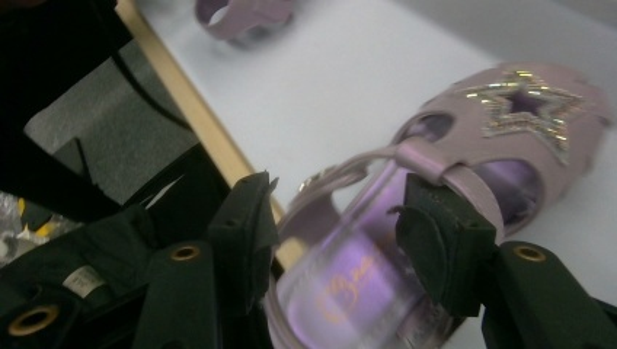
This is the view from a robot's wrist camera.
(1) So how far away from us is point (600,293) in this picture?
Solution: 12.9 centimeters
(2) Camera-to-point (329,96) range?
Solution: 21.0 centimeters
(3) What's the straight distance from point (329,96) over to point (121,176)?
Solution: 121.2 centimeters
(4) For the log: distance between point (574,230) and point (93,85)?
Solution: 180.1 centimeters
(5) Give the depth of point (574,230) relative to the camera.
Solution: 13.9 centimeters
(6) Could you work out the distance between point (498,266) and point (124,143)?
Solution: 142.3 centimeters
(7) Estimate the depth separation of point (93,85) relative to point (121,176).
Solution: 28.9 centimeters
